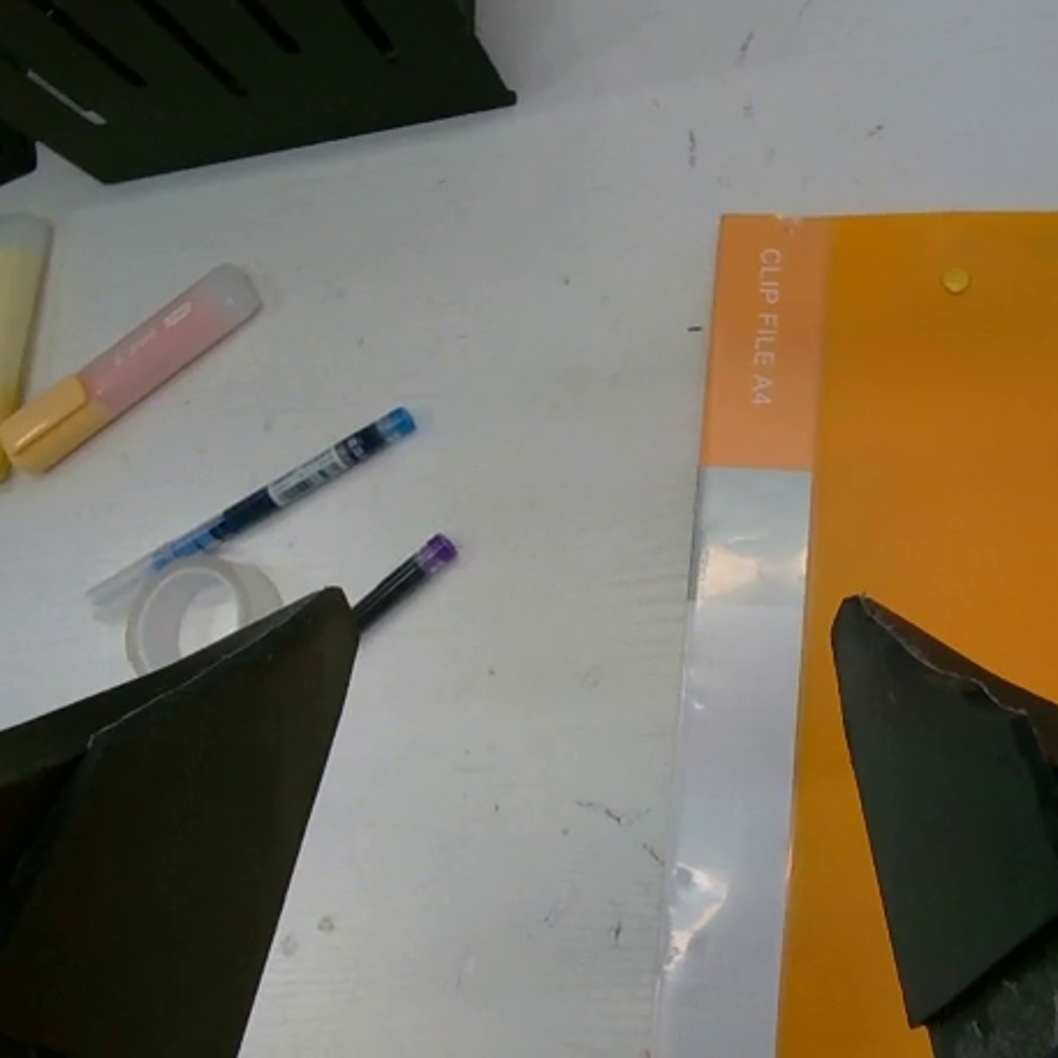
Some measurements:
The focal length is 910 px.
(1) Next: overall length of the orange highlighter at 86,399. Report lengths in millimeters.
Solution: 117 mm
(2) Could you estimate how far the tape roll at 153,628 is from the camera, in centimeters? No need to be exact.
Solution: 33 cm
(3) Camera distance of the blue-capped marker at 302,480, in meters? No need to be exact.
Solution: 0.33 m
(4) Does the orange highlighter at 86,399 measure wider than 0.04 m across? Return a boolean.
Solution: false
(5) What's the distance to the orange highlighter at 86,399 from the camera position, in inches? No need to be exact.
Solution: 14 in
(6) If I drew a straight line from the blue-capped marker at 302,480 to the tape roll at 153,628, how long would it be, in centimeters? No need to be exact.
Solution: 8 cm
